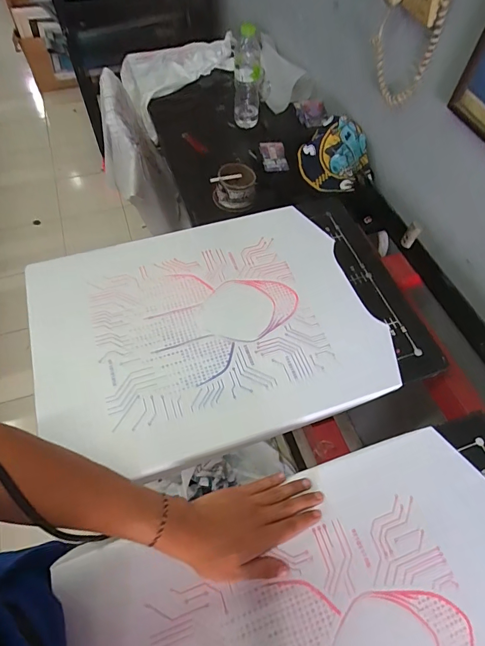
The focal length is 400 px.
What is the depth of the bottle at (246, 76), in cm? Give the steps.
Edge pixels: (247, 22), (247, 130)
Actual size ≈ 26.5 cm
Size in the image = 130 − 22 = 108 px
Depth = focal length × actual size ÷ size in the image = 400 × 26.5 ÷ 108 = 98.1 cm
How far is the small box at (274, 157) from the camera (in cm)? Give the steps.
Edge pixels: (274, 142), (274, 172)
Actual size ≈ 7.6 cm
Size in the image = 172 − 142 = 30 px
Depth = focal length × actual size ÷ size in the image = 400 × 7.6 ÷ 30 = 101.3 cm
